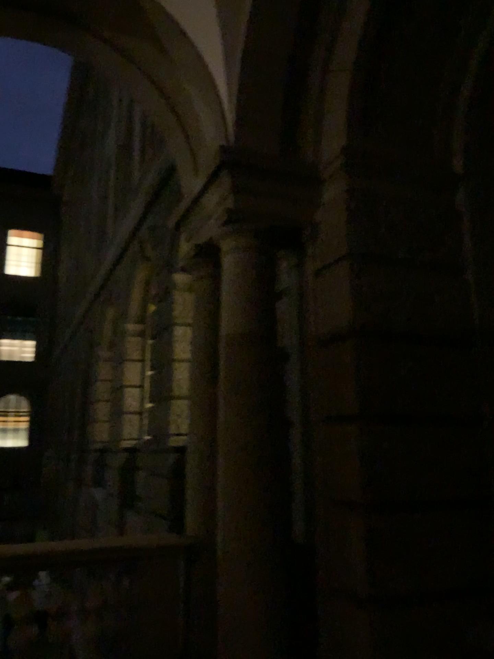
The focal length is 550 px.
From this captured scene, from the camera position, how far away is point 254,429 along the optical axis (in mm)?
3391

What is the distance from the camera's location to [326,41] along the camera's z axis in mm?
3922

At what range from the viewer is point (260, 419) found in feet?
11.2

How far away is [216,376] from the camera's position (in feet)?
13.2

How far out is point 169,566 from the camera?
3.74 meters

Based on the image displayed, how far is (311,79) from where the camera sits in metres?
3.97

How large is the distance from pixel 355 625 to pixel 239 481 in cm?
101

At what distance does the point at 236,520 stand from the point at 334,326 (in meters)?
1.34

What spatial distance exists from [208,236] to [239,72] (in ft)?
3.81

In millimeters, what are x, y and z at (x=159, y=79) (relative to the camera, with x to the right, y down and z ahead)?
(-693, -1944, 4418)

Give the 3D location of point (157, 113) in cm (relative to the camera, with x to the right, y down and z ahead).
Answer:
(-76, -178, 470)

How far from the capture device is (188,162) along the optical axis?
14.7ft

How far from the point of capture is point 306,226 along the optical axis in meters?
3.91

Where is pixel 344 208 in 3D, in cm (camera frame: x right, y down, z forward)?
(65, -75, 361)

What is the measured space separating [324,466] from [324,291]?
1.14 meters

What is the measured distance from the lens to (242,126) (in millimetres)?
3787

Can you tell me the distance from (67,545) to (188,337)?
169cm
